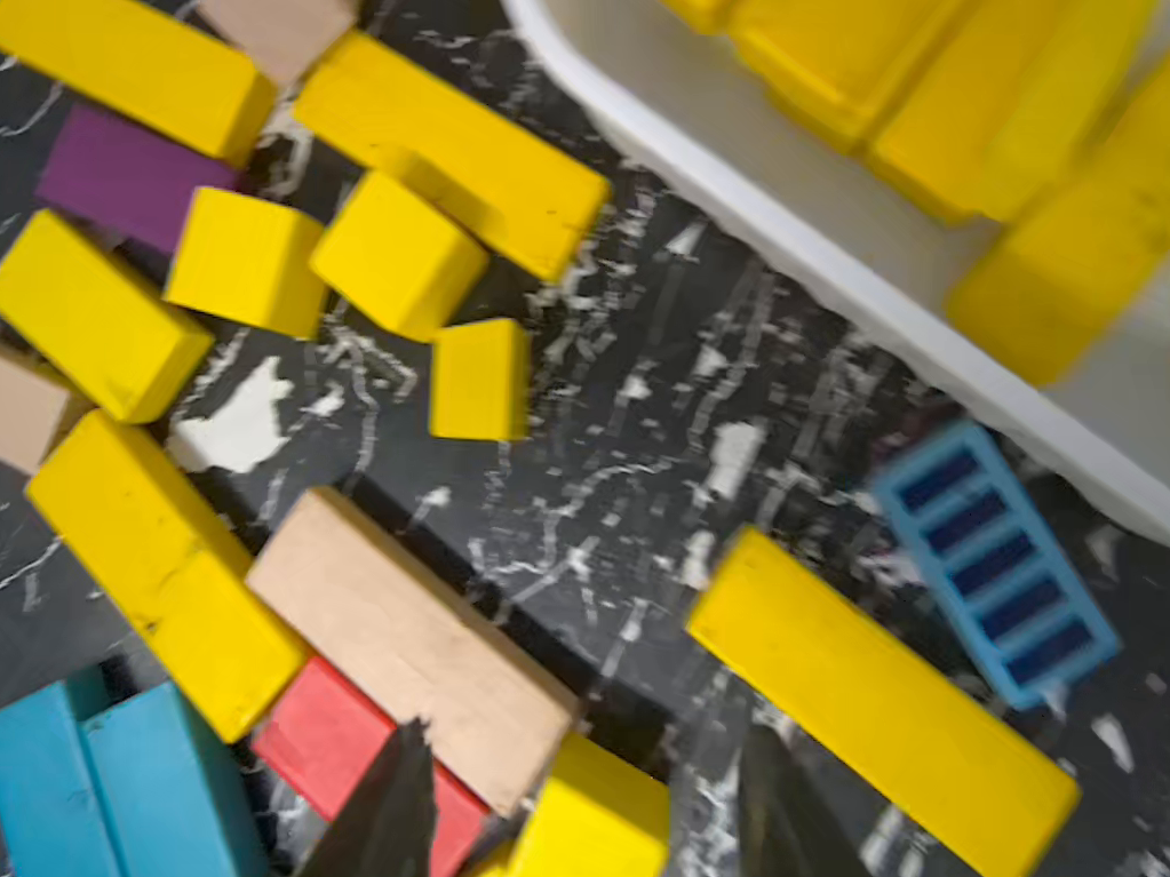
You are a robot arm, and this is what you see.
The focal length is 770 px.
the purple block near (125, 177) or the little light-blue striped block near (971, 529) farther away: The purple block
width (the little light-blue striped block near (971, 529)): 3.1 centimetres
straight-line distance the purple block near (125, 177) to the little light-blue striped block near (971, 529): 24.6 centimetres
